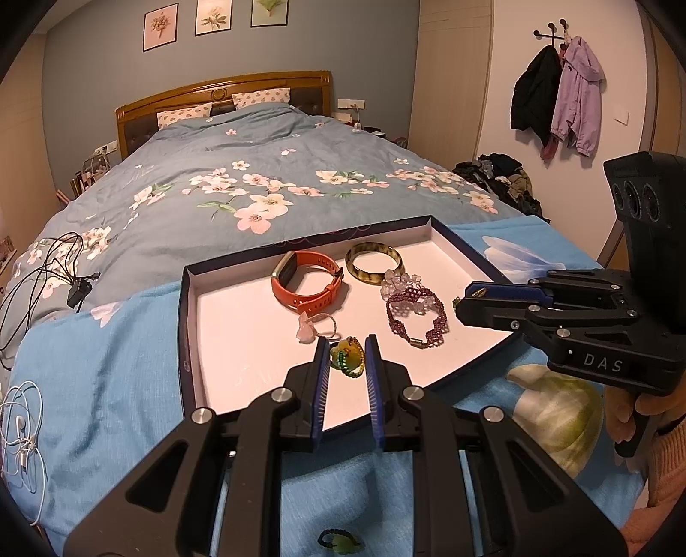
* **distance camera to the orange watch located at column 311, row 304 (centimetres):** 21.9
* **breadth of the orange watch located at column 311, row 304 (centimetres):** 6.2
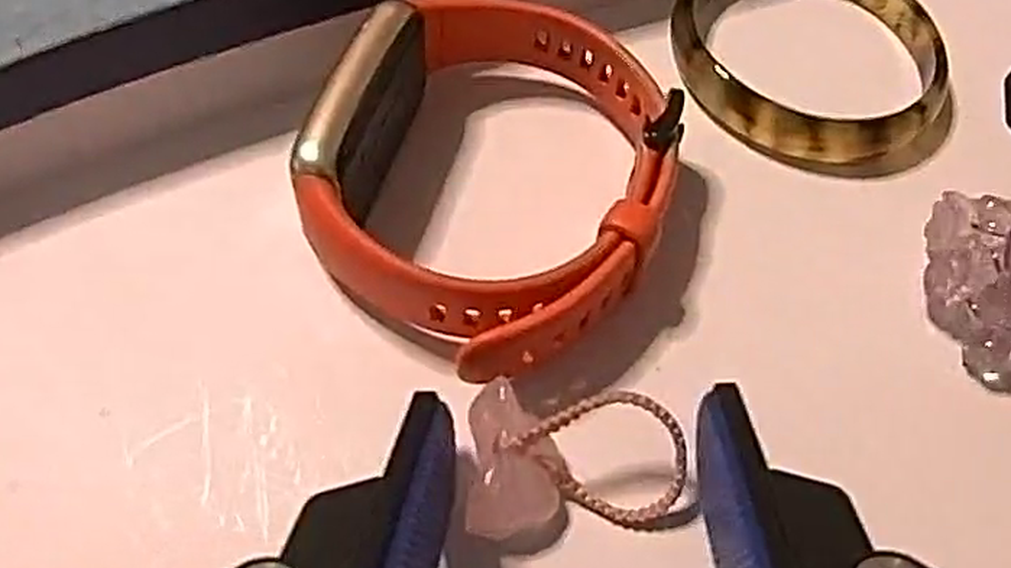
* **distance camera to the tray located at column 94, row 360 (centimetres):** 13.6
